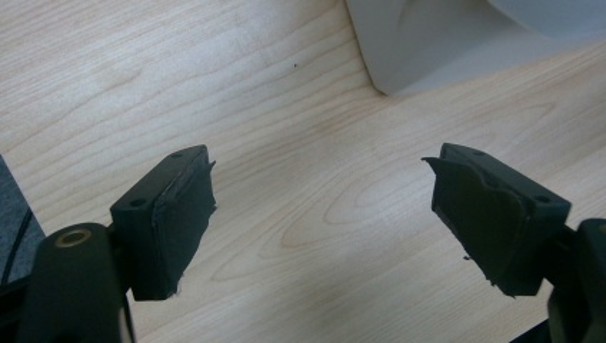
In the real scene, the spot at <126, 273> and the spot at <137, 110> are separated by 0.137 m, point to point.
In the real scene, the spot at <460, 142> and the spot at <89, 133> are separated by 0.232 m, point to point.
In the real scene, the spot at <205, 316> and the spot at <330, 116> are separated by 0.145 m, point to point.
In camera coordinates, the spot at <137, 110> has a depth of 0.184 m.
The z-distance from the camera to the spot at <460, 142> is 0.205 m.
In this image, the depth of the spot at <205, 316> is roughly 0.187 m.
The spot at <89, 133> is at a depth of 0.180 m.
